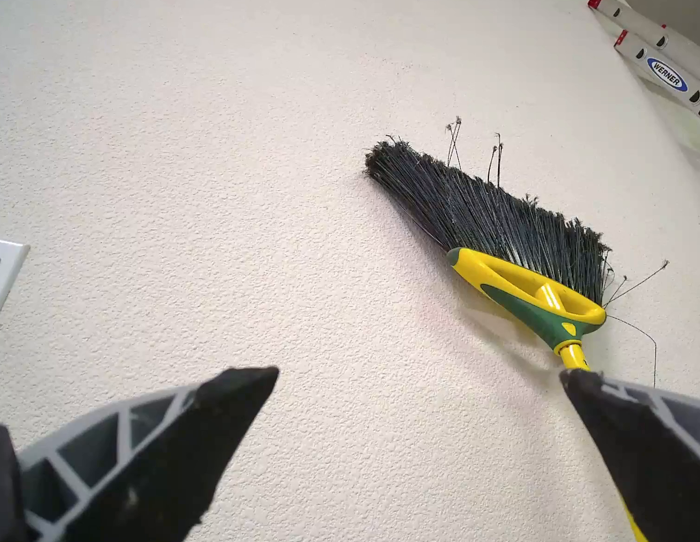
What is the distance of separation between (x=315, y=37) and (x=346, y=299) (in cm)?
54.1

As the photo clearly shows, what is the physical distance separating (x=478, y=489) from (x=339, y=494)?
139 millimetres

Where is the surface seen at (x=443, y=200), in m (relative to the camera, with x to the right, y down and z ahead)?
(0.118, -0.091, 0.570)

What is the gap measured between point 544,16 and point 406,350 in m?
1.275

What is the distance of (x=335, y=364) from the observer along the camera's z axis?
45.9 cm

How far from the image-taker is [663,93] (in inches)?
48.15

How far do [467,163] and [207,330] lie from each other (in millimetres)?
480

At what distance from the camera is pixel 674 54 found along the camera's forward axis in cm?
106.9

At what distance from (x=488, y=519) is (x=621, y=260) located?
0.495m

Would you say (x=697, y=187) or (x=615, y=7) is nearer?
(x=697, y=187)

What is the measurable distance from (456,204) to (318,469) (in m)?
0.353

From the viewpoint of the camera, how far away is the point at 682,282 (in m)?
0.702

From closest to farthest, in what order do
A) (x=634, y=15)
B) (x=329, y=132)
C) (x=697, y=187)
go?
1. (x=329, y=132)
2. (x=697, y=187)
3. (x=634, y=15)

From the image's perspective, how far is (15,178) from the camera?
474mm

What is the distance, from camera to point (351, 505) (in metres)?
0.389

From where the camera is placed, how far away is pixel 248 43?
72.1 cm

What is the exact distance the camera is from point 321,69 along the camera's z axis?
739 millimetres

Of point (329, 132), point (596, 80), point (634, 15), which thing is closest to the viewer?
point (329, 132)

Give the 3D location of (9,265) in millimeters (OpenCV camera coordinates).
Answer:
(-326, -4, 420)

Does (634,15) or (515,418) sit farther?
(634,15)

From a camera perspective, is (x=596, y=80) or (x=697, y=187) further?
(x=596, y=80)

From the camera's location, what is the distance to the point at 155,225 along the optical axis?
1.617 ft

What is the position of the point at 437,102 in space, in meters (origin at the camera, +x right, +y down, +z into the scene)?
(0.153, -0.306, 0.787)
